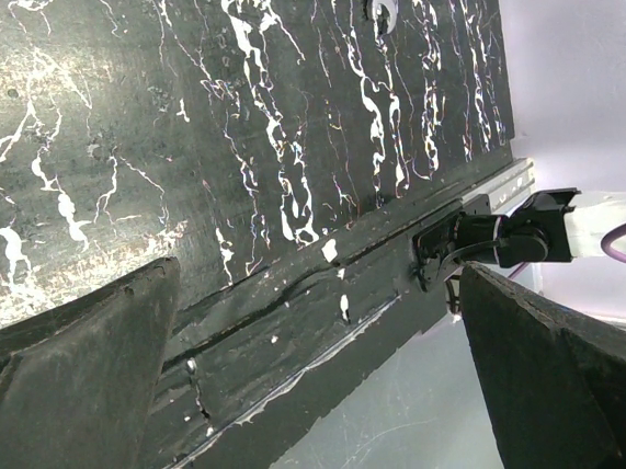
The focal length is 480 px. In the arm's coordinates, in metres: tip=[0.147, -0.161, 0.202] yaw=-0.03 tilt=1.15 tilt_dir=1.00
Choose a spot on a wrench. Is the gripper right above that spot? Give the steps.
Wrench: at (383, 2)
Where the gripper would land: (74, 245)
Gap right in the image ≈ 0.297 m
Gap up in the image ≈ 0.243 m
Image right, in the arm's axes = (cos(yaw), sin(yaw)) = (cos(-0.03), sin(-0.03)) = (1.000, -0.030)
Image up, in the arm's axes = (-sin(yaw), cos(yaw)) = (0.030, 1.000)
Move = gap right × image right + gap up × image up = 0.297 × (1.000, -0.030) + 0.243 × (0.030, 1.000) = (0.304, 0.234) m
Target = tip + move = (0.147, -0.161) + (0.304, 0.234) = (0.451, 0.073) m
Distance to move = √(0.304² + 0.234²) = 0.384 m
Lined up (within 0.02 m)? 0.384 ≥ 0.02, so no
